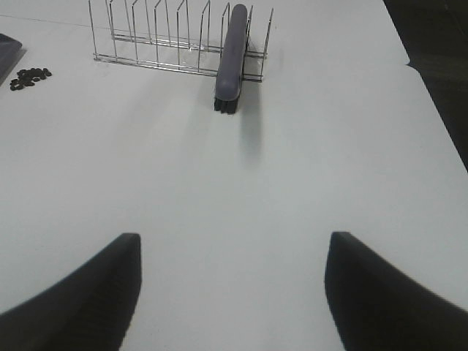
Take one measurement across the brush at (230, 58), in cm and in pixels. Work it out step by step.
Actual size ≈ 3.2 cm
Edges: (220, 57), (243, 60)
Size in the image = √((243 - 220)² + (60 - 57)²) = 23 px
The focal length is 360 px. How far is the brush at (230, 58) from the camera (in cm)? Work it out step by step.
Depth = focal length × actual size / size in the image = 360 × 3.2 / 23 = 50.1 cm
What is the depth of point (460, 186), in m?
0.51
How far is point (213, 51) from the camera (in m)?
0.70
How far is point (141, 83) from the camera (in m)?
0.61
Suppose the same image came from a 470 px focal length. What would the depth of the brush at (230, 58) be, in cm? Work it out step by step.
Depth = focal length × actual size / size in the image = 470 × 3.2 / 23 = 65.4 cm
